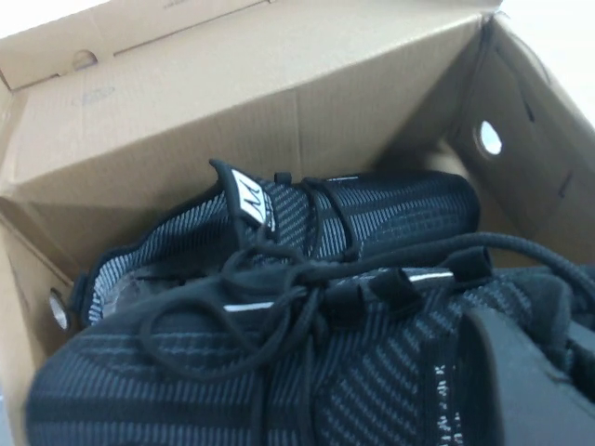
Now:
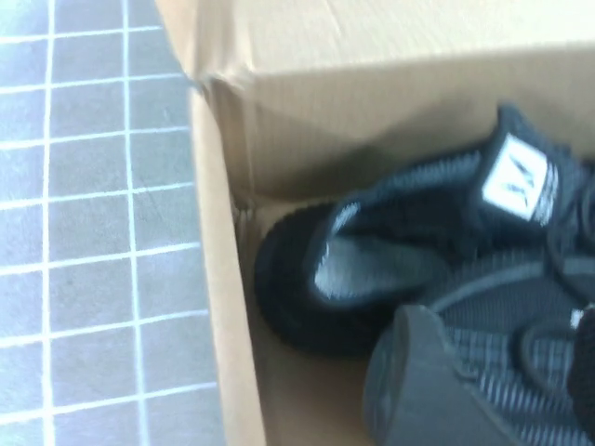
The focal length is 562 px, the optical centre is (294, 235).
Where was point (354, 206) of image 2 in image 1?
[120, 260]
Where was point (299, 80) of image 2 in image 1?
[51, 179]
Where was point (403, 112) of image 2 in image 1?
[151, 179]
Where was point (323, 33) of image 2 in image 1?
[69, 141]
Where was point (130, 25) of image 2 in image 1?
out of view
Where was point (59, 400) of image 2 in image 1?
out of view
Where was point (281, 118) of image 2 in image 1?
[57, 207]
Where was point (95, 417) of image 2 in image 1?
out of view
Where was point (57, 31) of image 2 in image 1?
out of view
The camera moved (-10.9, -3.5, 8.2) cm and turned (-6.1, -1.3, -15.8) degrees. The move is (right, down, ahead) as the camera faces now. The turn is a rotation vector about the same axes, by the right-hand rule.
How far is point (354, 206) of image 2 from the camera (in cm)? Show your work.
Same point in image 1: (120, 260)
Lens distortion: small
With the camera's turn undone = (120, 260) rotated by (6.1, 1.3, 15.8) degrees = (141, 154)
Shift in x = 141 - 354 = -213 px
Pixels from centre = 141 - 294 = -153 px
Depth = (focal length · move right - pixels from centre · move ahead) / shift = (562 · (-10.9) - (-153) · 8.2) / (-213) = (-6125.8 - (-1254.6)) / (-213) = -4871.2 / (-213) = 22.9 cm
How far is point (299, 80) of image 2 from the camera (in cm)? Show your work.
Same point in image 1: (51, 179)
Lens distortion: small
With the camera's turn undone = (51, 179) rotated by (6.1, 1.3, 15.8) degrees = (93, 56)
Shift in x = 93 - 299 = -206 px
Pixels from centre = 93 - 294 = -201 px
Depth = (focal length · move right - pixels from centre · move ahead) / shift = (562 · (-10.9) - (-201) · 8.2) / (-206) = (-6125.8 - (-1648.2)) / (-206) = -4477.6 / (-206) = 21.7 cm
